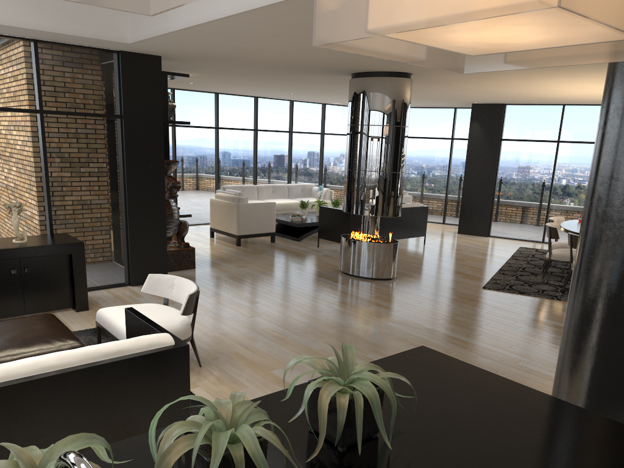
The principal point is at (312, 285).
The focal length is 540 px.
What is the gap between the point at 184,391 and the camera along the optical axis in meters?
2.98

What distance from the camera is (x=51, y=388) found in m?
2.51

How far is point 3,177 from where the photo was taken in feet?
18.5

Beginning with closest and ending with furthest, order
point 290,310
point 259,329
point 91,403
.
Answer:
point 91,403 → point 259,329 → point 290,310

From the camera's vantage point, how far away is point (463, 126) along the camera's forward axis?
41.3ft

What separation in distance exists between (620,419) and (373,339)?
2841 millimetres

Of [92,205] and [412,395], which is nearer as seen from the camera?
[412,395]

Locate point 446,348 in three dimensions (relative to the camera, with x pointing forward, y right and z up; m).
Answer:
(5.11, 1.28, -0.60)

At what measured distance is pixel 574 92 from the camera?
8299mm

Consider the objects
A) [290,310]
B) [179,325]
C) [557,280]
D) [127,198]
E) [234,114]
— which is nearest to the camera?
[179,325]

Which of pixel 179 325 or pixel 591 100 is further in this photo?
pixel 591 100

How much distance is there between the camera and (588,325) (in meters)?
2.58

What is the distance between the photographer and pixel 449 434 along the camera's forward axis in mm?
1509

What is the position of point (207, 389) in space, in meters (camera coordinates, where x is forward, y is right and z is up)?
(4.07, -0.79, -0.79)

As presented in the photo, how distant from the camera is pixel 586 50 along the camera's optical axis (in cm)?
123

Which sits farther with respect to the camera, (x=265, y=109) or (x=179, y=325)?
(x=265, y=109)

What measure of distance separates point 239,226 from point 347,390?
823cm

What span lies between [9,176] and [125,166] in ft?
4.01

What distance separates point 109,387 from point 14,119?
422cm

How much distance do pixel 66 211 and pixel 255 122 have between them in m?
6.65

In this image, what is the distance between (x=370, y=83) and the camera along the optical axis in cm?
693

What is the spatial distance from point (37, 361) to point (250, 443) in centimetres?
185

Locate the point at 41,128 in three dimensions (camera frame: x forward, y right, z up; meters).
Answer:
(5.73, -2.88, 1.67)
